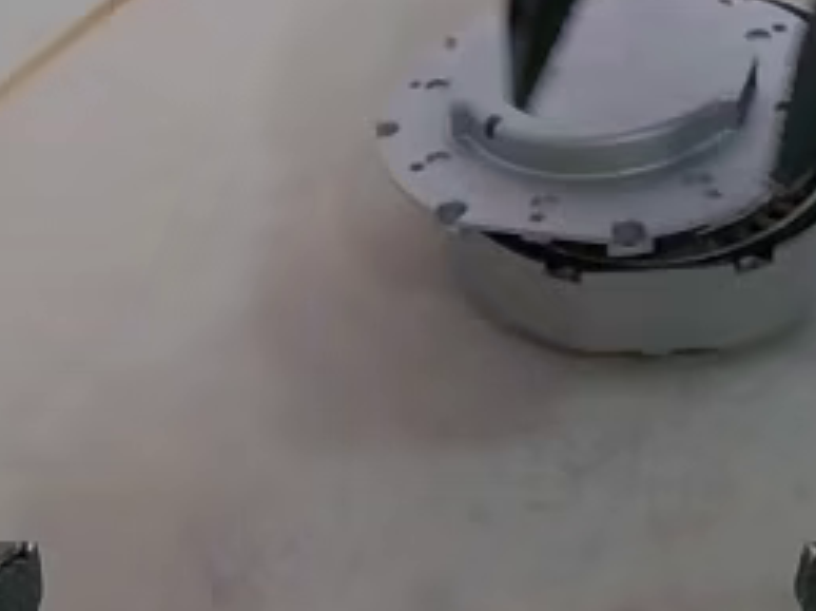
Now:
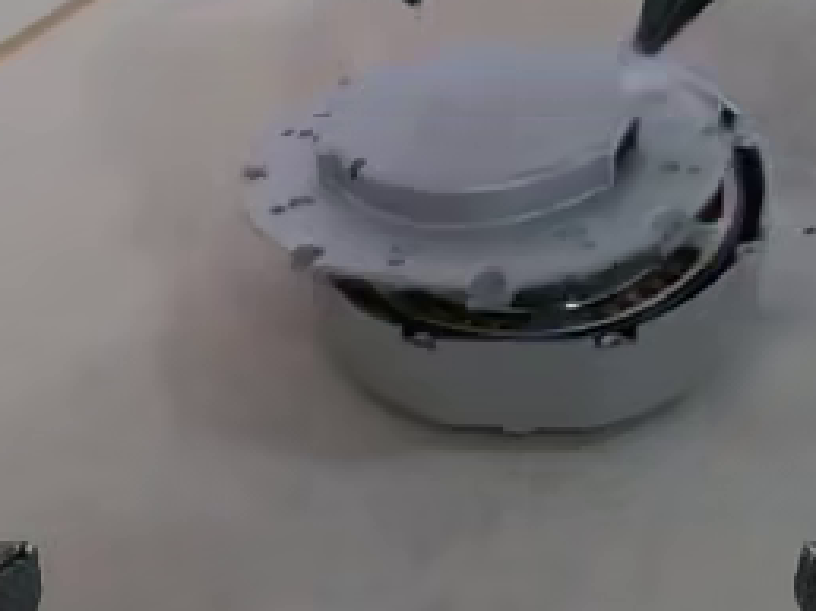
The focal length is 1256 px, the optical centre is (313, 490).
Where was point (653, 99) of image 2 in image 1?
[771, 35]
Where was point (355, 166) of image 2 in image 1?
[490, 122]
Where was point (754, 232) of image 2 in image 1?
out of view
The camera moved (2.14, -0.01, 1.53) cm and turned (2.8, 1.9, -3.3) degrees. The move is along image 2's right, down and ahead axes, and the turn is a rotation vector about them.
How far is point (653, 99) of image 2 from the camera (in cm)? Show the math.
Same point in image 1: (771, 35)
Lens distortion: too large to triangulate
Depth by eye ≈ 24.2 cm
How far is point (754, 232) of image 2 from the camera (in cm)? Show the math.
Same point in image 1: out of view, so can't triangulate
Depth by eye ≈ 22.8 cm
